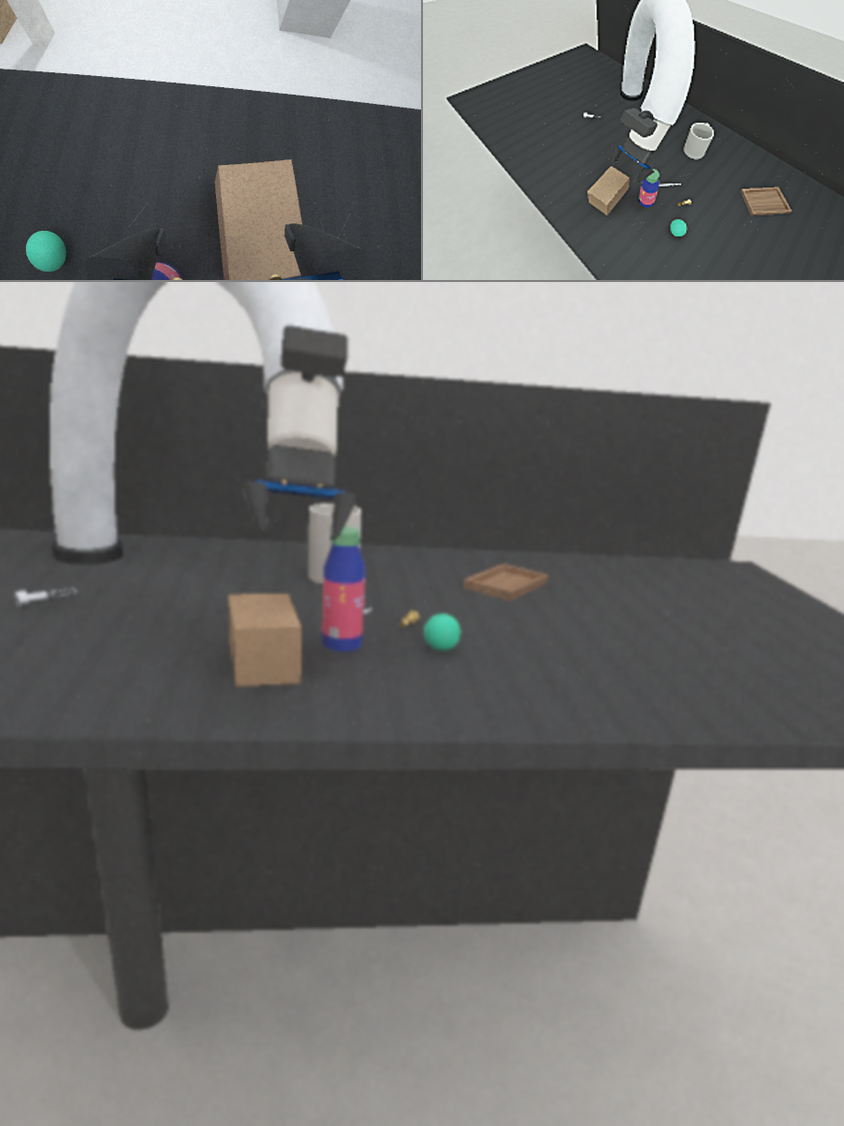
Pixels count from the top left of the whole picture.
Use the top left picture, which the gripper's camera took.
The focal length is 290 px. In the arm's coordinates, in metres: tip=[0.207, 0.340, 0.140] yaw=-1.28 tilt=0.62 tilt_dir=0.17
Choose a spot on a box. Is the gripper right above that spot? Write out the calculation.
Box: pixel (256, 220)
Going straight down, the gripper lands at: (213, 240)
Error right in the image ≈ 0.030 m
Error up in the image ≈ 0.013 m
Image right, in the arm's axes = (cos(yaw), sin(yaw)) = (cos(-1.28), sin(-1.28)) = (0.287, -0.958)
Image up, in the arm's axes = (-sin(yaw), cos(yaw)) = (0.958, 0.287)
Move = error right × image right + error up × image up = 0.030 × (0.287, -0.958) + 0.013 × (0.958, 0.287) = (0.021, -0.025) m
New position = tip + move = (0.207, 0.340) + (0.021, -0.025) = (0.228, 0.315) m
Length of the move = √(0.021² + (-0.025)²) = 0.033 m
Lined up (within 0.02 m)? 0.033 ≥ 0.02, so no
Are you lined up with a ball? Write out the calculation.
Ball: pixel (46, 250)
Going straight down, the gripper lands at: (213, 240)
Error right in the image ≈ -0.149 m
Error up in the image ≈ -0.020 m
Image right, in the arm's axes = (cos(yaw), sin(yaw)) = (cos(-1.28), sin(-1.28)) = (0.287, -0.958)
Image up, in the arm's axes = (-sin(yaw), cos(yaw)) = (0.958, 0.287)
Move = error right × image right + error up × image up = -0.149 × (0.287, -0.958) + (-0.020) × (0.958, 0.287) = (-0.062, 0.137) m
New position = tip + move = (0.207, 0.340) + (-0.062, 0.137) = (0.145, 0.477) m
Length of the move = √((-0.062)² + 0.137²) = 0.150 m
Lined up (within 0.02 m)? 0.150 ≥ 0.02, so no
